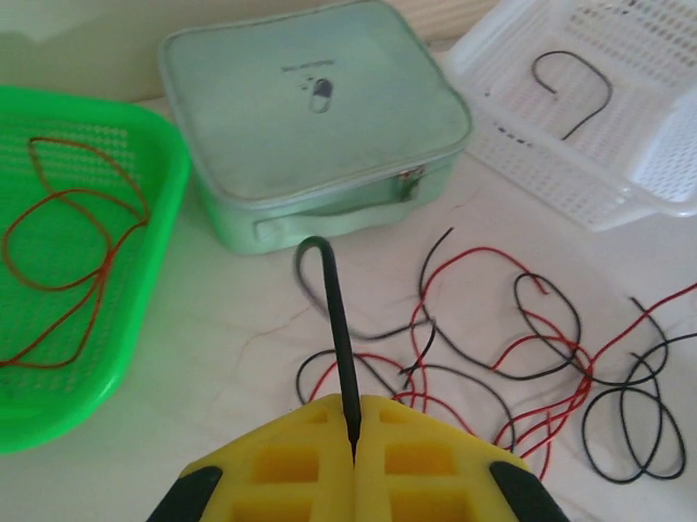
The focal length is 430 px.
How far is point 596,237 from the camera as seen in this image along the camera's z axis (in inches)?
18.00

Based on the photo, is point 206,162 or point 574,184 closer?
point 206,162

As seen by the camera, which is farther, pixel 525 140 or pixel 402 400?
pixel 525 140

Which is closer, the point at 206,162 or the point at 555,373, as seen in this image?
the point at 206,162

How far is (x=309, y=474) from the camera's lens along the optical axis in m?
0.07

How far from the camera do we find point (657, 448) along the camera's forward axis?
36.2 centimetres

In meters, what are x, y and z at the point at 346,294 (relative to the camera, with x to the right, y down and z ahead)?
(-0.002, 0.032, 0.400)

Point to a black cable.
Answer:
(333,310)

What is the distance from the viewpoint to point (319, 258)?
0.41 m

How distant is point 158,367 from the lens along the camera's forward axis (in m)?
0.35

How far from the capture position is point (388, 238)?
1.416 feet

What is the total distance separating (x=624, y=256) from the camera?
450 millimetres

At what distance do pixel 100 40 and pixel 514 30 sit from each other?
0.46m

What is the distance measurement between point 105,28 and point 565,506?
60.5 cm

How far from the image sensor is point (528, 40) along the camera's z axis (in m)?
0.56

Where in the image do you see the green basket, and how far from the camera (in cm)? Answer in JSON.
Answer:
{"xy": [163, 136], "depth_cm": 34.6}

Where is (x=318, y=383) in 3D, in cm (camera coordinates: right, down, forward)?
(-2.6, 10.3, 36.0)

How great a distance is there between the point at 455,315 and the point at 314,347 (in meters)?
0.14

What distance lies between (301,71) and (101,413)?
1.121ft
